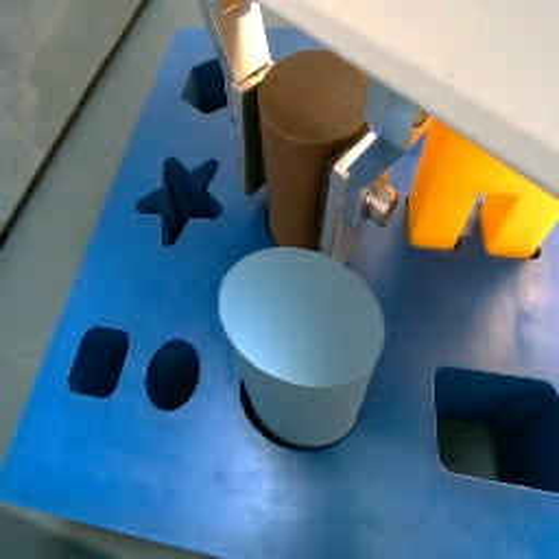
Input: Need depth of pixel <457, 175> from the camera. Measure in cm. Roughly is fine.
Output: 13 cm.
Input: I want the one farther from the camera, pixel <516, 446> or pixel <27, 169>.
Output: Pixel <27, 169>.
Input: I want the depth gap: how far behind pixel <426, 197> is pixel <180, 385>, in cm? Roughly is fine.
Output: 3 cm.
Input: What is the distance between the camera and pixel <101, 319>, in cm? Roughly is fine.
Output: 15 cm.
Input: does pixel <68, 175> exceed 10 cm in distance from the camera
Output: Yes.
